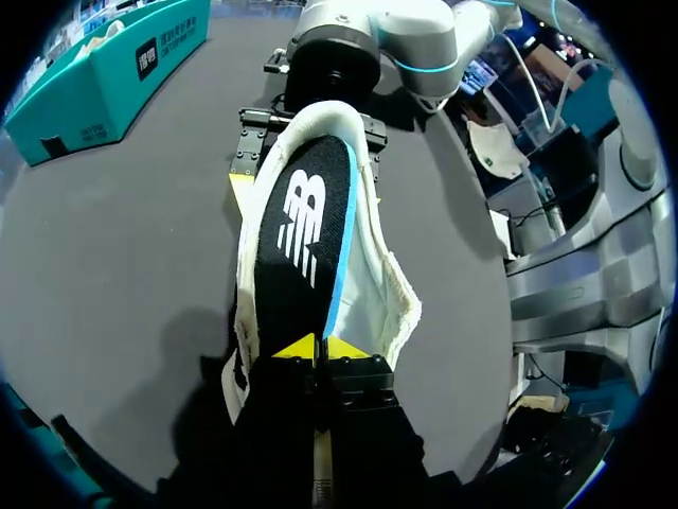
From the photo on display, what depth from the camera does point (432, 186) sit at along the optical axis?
303mm

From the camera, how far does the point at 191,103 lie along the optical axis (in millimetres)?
211

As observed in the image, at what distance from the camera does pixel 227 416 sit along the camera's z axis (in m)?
0.14

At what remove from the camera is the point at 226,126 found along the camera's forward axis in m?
0.22

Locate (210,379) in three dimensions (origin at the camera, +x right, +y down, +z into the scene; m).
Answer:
(-0.098, 0.102, 0.142)

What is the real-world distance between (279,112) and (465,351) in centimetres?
34.0

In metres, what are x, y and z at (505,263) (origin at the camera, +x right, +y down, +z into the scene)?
(0.719, 0.041, 0.718)

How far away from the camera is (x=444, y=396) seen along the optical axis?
0.20 meters

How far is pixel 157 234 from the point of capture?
0.16 metres

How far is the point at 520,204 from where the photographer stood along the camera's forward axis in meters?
0.78

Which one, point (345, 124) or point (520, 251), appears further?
point (520, 251)

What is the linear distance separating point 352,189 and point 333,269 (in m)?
0.04

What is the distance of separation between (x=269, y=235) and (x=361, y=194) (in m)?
0.06

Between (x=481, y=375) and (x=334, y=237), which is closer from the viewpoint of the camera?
(x=334, y=237)

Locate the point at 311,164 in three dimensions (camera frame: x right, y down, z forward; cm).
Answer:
(-1.0, -4.7, 11.2)

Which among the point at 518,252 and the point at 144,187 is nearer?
the point at 144,187

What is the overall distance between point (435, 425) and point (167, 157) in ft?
1.44

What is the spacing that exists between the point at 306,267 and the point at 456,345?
234 mm

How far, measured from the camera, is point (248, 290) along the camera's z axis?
0.393ft

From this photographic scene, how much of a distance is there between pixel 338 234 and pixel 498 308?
33.8cm

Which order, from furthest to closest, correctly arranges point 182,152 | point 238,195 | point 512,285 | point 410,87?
1. point 512,285
2. point 410,87
3. point 182,152
4. point 238,195

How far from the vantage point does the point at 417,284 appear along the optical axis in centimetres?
23.7

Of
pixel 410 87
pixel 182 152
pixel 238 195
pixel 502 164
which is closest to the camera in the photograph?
pixel 238 195
